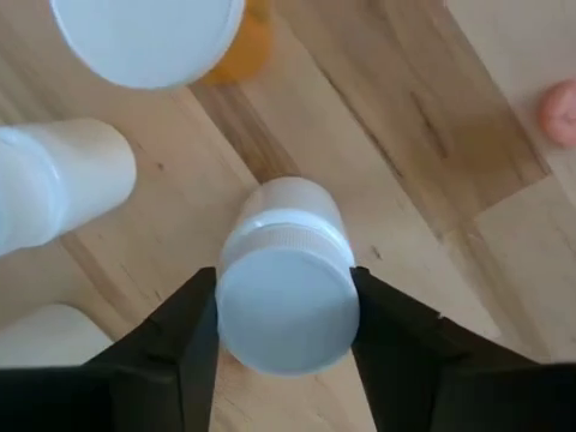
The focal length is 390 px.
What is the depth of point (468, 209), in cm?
14.4
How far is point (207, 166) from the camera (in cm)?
16.1
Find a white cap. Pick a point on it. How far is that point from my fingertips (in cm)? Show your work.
Where the fingertips would meet: at (287, 284), depth: about 10.9 cm
White cap: at (151, 42), depth: about 8.6 cm
Ahead = object depth - fingertip depth = 8.6 - 10.9 = -2.3 cm
Right of the fingertips: about -3.2 cm
Down from the fingertips: about -5.7 cm
Total distance = sqrt(ahead^2 + right^2 + down^2) = sqrt((-2.3)^2 + (-3.2)^2 + (-5.7)^2) = 6.9 cm
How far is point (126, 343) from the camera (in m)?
0.065
